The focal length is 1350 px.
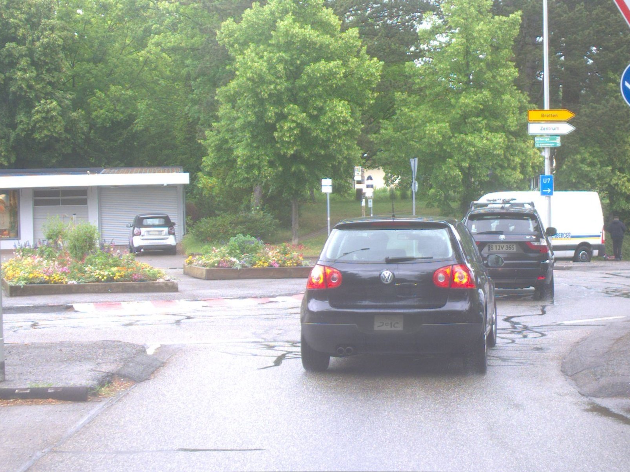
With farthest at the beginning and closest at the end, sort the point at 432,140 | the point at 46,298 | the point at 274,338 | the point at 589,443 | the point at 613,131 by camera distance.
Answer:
the point at 613,131, the point at 432,140, the point at 46,298, the point at 274,338, the point at 589,443

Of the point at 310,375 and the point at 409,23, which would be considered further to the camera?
the point at 409,23

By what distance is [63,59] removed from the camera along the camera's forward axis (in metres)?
71.7

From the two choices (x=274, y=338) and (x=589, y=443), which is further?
(x=274, y=338)

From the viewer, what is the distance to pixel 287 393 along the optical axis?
11.5 metres

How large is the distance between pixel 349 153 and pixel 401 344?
37.2 metres

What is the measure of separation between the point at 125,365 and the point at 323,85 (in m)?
36.4

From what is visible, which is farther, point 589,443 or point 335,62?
point 335,62

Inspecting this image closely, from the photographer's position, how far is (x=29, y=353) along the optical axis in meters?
13.4

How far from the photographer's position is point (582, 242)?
4342cm

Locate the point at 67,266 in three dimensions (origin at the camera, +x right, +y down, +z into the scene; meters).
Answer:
(-4.63, 0.56, 25.24)

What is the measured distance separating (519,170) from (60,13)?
3095 centimetres

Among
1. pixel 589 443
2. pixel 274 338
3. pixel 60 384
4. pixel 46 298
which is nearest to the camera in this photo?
pixel 589 443

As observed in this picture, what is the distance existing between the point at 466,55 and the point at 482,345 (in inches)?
1617

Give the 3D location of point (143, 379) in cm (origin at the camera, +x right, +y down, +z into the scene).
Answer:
(-152, 126, 1195)

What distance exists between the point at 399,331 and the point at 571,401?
5.88 ft

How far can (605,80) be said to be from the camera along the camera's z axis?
188ft

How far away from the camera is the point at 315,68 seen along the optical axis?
164 ft

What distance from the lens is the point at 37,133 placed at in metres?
69.8

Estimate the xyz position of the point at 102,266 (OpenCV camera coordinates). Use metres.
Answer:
(-3.98, 0.57, 25.40)

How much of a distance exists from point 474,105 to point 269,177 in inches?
325

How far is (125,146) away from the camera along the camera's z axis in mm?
72853

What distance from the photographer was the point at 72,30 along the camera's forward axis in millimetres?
71958
